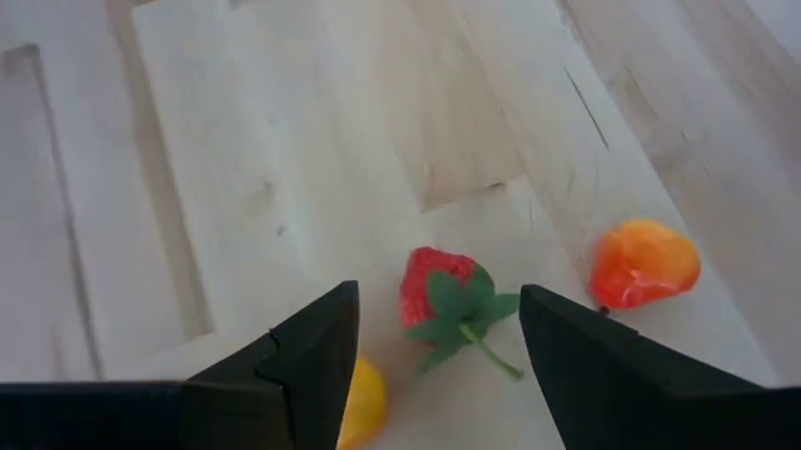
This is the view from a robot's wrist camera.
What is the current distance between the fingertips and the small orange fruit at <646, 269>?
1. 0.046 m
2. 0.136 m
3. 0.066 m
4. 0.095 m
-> 3
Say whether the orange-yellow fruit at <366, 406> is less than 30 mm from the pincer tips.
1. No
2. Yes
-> 1
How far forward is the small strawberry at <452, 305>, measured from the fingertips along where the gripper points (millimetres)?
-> 5 mm
